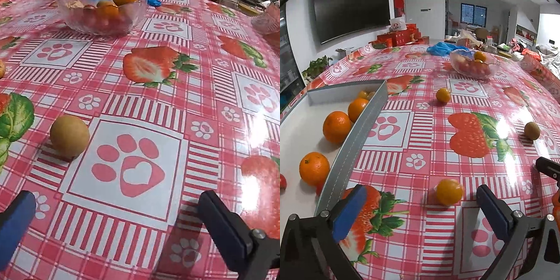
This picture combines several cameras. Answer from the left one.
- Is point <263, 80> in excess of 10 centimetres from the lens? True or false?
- True
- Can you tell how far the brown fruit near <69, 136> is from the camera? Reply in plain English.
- The brown fruit near <69, 136> sits 11.3 centimetres from the camera.
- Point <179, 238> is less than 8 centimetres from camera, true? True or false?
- False
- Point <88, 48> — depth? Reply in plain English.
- From the viewpoint of this photo, point <88, 48> is 21.3 centimetres away.
